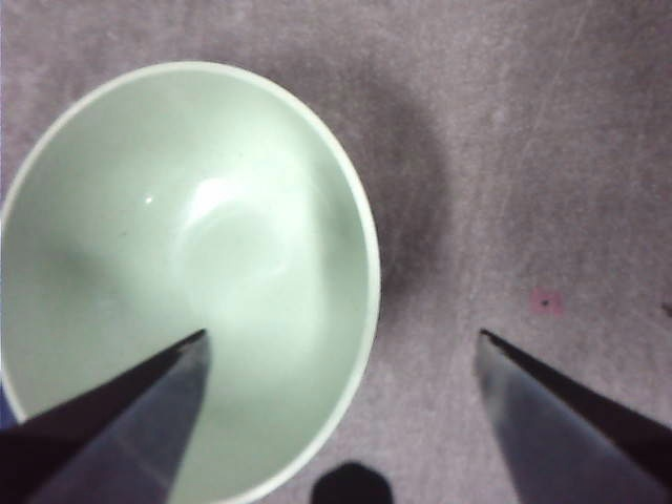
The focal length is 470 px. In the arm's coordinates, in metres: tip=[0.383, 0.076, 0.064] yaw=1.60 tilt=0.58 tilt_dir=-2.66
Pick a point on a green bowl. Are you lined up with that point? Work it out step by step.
Green bowl: pixel (190, 273)
Going straight down, the gripper lands at: (354, 340)
Offset right in the image ≈ -0.084 m
Offset up in the image ≈ 0.025 m
Image right, in the arm's axes = (cos(yaw), sin(yaw)) = (cos(1.60), sin(1.60)) = (-0.029, 1.000)
Image up, in the arm's axes = (-sin(yaw), cos(yaw)) = (-1.000, -0.029)
Move = offset right * image right + offset up * image up = -0.084 * (-0.029, 1.000) + 0.025 * (-1.000, -0.029) = (-0.023, -0.085) m
Goal = tip + move = (0.383, 0.076) + (-0.023, -0.085) = (0.360, -0.009) m
Length of the move = sqrt((-0.023)^2 + (-0.085)^2) = 0.088 m
Lined up (within 0.02 m)? 0.088 >= 0.02, so no
